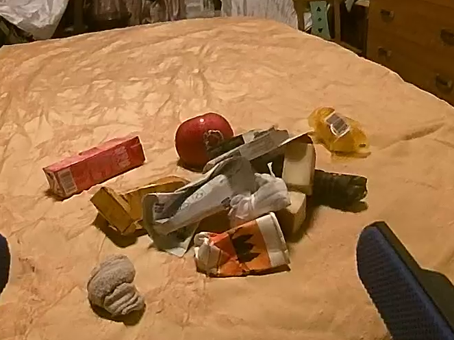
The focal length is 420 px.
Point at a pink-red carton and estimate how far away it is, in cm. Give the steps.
Position in the image: (94, 165)
Opposite edges: (48, 185), (141, 147)
Apparent size = sqrt((141 - 48)**2 + (185 - 147)**2) = 100 px
Real size ~ 13.4 cm
Depth = focal length * real size / apparent size = 420 * 13.4 / 100 = 56.3 cm
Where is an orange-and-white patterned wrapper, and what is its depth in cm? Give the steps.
Position in the image: (242, 247)
Opposite edges: (195, 266), (284, 240)
Apparent size = sqrt((284 - 195)**2 + (266 - 240)**2) = 93 px
Real size ~ 8.7 cm
Depth = focal length * real size / apparent size = 420 * 8.7 / 93 = 39.3 cm
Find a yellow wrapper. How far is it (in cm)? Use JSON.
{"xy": [339, 133], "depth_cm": 54.3}
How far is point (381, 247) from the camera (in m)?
0.095
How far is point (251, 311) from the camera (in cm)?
32.8
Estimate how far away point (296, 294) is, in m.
0.340
